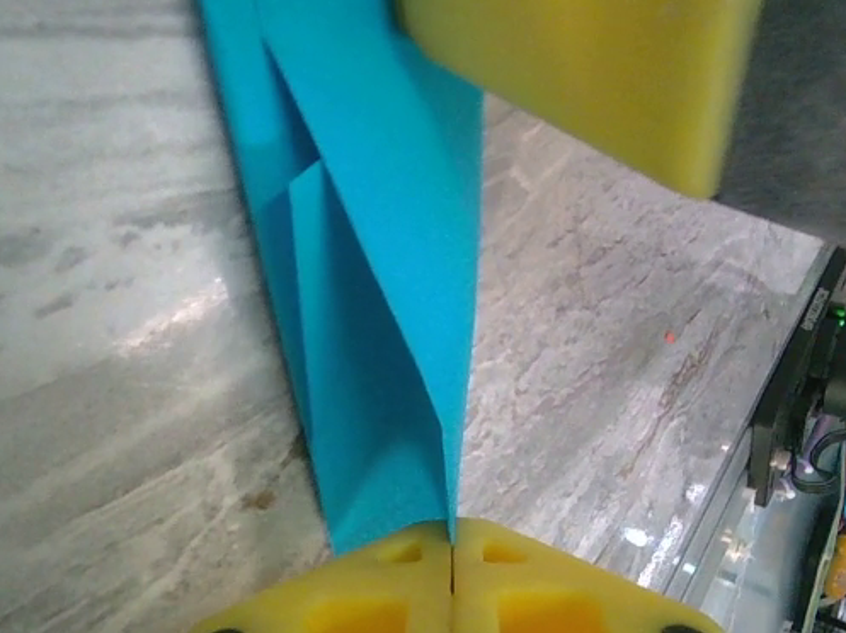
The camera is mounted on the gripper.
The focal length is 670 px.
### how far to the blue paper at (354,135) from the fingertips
0.06 metres.

